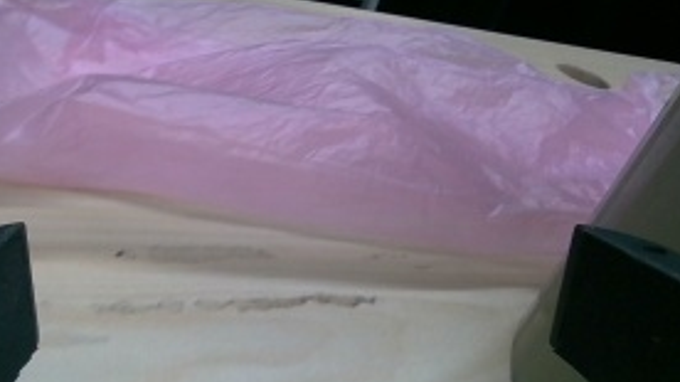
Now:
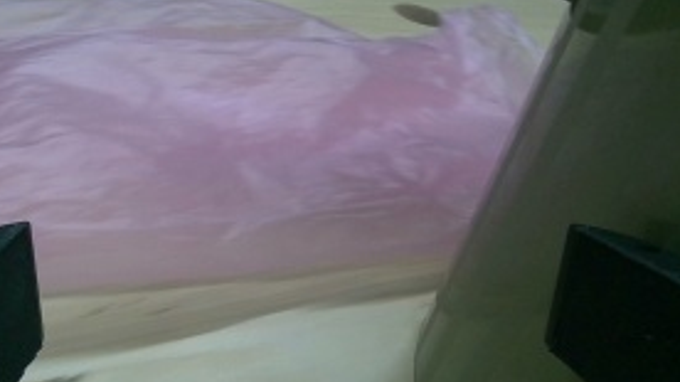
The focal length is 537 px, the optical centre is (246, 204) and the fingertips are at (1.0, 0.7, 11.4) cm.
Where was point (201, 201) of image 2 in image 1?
[471, 184]
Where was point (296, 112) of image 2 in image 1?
[521, 134]
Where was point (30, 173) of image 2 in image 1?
[368, 135]
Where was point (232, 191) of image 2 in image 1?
[486, 182]
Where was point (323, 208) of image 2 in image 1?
[557, 210]
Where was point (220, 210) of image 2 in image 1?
[485, 194]
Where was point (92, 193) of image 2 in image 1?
[406, 159]
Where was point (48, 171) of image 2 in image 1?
[373, 137]
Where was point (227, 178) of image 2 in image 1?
[480, 173]
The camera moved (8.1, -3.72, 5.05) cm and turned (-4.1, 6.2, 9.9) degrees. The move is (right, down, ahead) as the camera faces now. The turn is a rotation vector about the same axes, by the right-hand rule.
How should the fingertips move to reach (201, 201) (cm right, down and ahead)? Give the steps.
Match in image 1: (471, 184)
Lens distortion: small
Corrected for the turn = (471, 184) rotated by (4.1, -6.2, -9.9) degrees = (397, 115)
Disparity in x = 397 - 201 = 196 px
Pixels from centre = 397 - 246 = 151 px
Depth = (focal length * move right - pixels from centre * move ahead) / disparity = (537 * 8.1 - 151 * 5.05) / 196 = (4349.7 - 762.55) / 196 = 3587.15 / 196 = 18.3 cm
Right of the camera = (x - centre x) * depth / focal length = (201 - 246) * 18.3 / 537 = -1.5 cm
Down from the camera = (y - centre y) * depth / focal length = (201 - 204) * 18.3 / 537 = -0.1 cm
From the fingertips = (right, down, depth) - fingertips = (-1.5, -0.1, 18.3) - (1.0, 0.7, 11.4) = (-2.5, -0.8, 6.9) cm
Between the fingers? no
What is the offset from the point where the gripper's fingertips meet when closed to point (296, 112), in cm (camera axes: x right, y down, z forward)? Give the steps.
Match in image 1: (521, 134)
Lens distortion: small
Corrected for the turn = (521, 134) rotated by (4.1, -6.2, -9.9) degrees = (436, 59)
Disparity in x = 436 - 296 = 140 px
Pixels from centre = 436 - 246 = 190 px
Depth = (focal length * move right - pixels from centre * move ahead) / disparity = (537 * 8.1 - 190 * 5.05) / 140 = (4349.7 - 959.5) / 140 = 3390.2 / 140 = 24.2 cm
Right of the camera = (x - centre x) * depth / focal length = (296 - 246) * 24.2 / 537 = 2.3 cm
Down from the camera = (y - centre y) * depth / focal length = (112 - 204) * 24.2 / 537 = -4.1 cm
From the fingertips = (right, down, depth) - fingertips = (2.3, -4.1, 24.2) - (1.0, 0.7, 11.4) = (1.3, -4.8, 12.8) cm
Between the fingers? no
